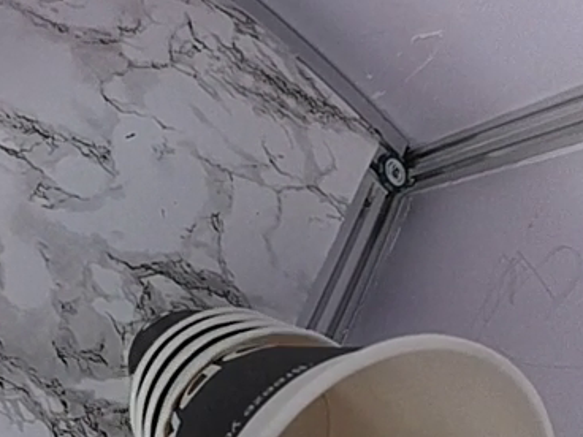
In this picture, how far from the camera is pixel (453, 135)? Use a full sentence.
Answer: The camera is separated from pixel (453, 135) by 49 cm.
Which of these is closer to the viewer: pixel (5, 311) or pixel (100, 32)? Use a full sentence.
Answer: Of pixel (100, 32) and pixel (5, 311), the one nearer the lens is pixel (5, 311).
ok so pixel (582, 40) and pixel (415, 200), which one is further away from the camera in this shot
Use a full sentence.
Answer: Between pixel (415, 200) and pixel (582, 40), the one that lies farther from the camera is pixel (415, 200).
